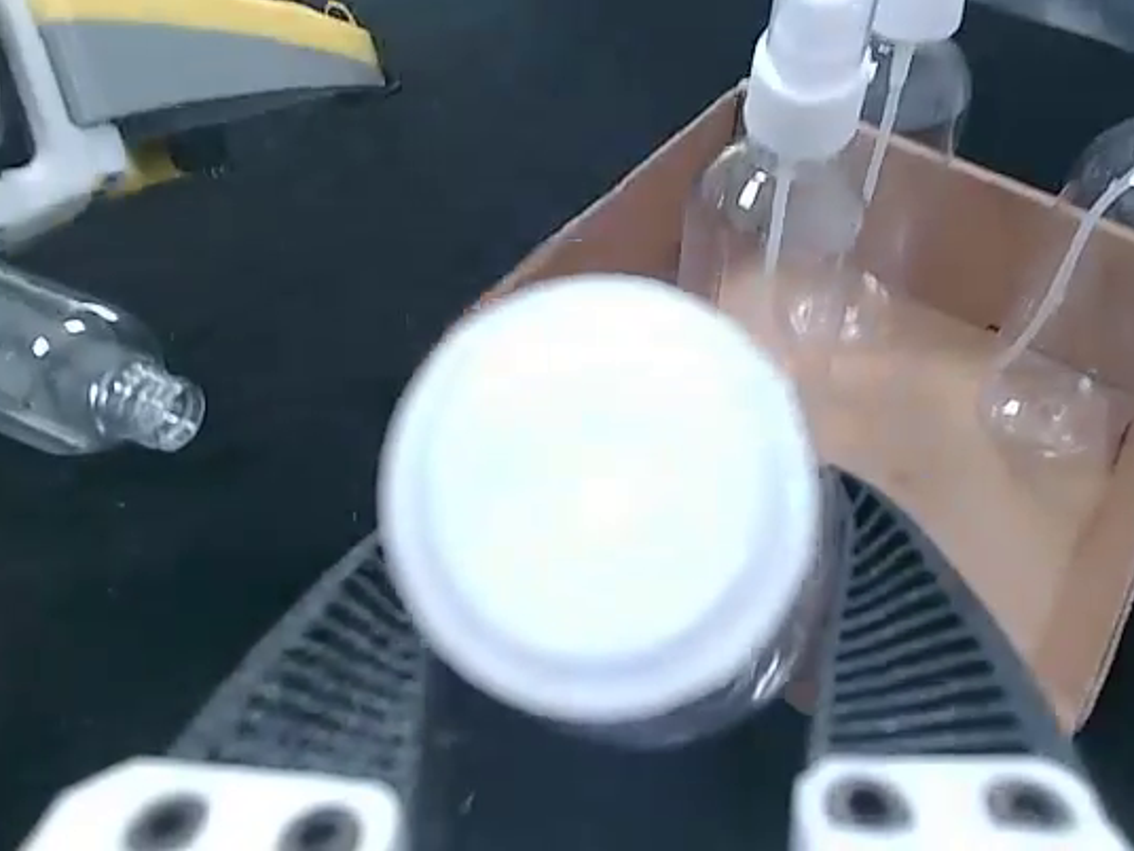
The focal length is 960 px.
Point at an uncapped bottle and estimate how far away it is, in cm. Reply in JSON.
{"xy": [66, 379], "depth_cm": 23.8}
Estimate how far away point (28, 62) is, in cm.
14.4
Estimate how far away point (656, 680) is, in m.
0.07
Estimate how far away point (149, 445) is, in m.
0.26
